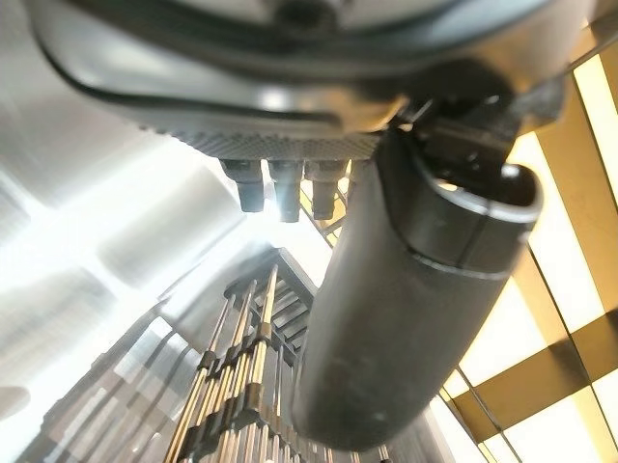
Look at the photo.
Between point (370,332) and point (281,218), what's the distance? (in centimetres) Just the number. 9.9
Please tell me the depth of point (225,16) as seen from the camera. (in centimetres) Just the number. 4.2
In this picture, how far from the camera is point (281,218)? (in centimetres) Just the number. 15.0
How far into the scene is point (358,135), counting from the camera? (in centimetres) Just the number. 7.0
